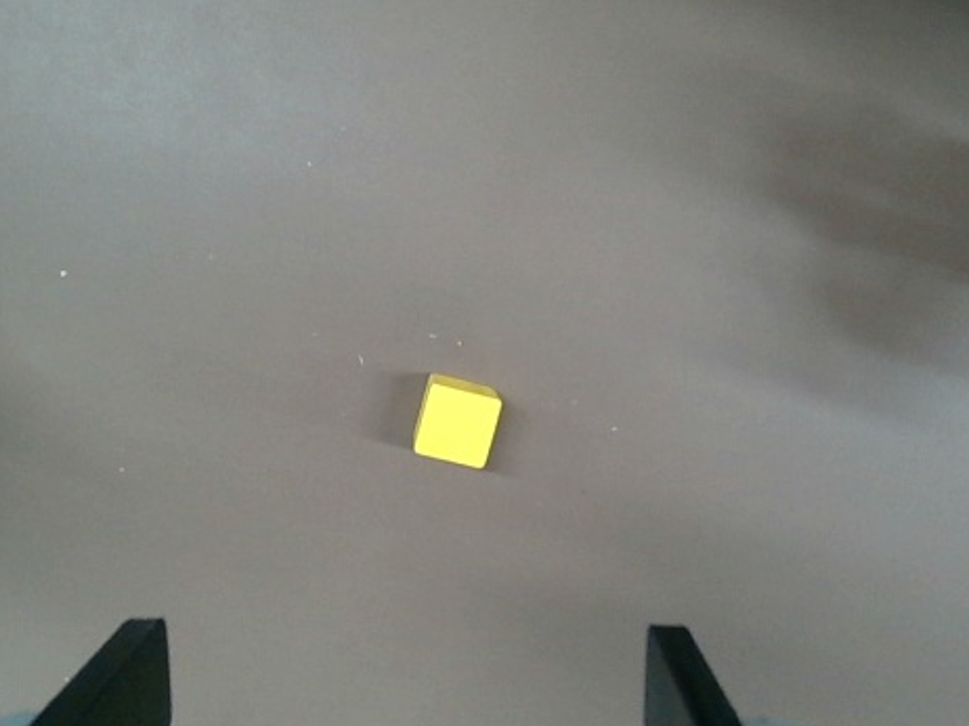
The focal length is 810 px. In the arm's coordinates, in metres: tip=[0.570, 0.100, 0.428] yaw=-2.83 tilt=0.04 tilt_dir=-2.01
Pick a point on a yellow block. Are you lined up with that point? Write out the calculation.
Yellow block: pixel (460, 410)
Going straight down, the gripper lands at: (431, 389)
Error right in the picture: about 0.020 m
Error up in the picture: about -0.014 m
Picture right, in the arm's axes = (cos(yaw), sin(yaw)) = (cos(-2.83), sin(-2.83)) = (-0.952, -0.307)
Picture up, in the arm's axes = (-sin(yaw), cos(yaw)) = (0.307, -0.952)
Move = error right * picture right + error up * picture up = 0.020 * (-0.952, -0.307) + (-0.014) * (0.307, -0.952) = (-0.023, 0.007) m
Target = tip + move = (0.570, 0.100) + (-0.023, 0.007) = (0.547, 0.107) m
Distance to move = sqrt((-0.023)^2 + 0.007^2) = 0.024 m
Lined up (within 0.02 m)? 0.024 >= 0.02, so no
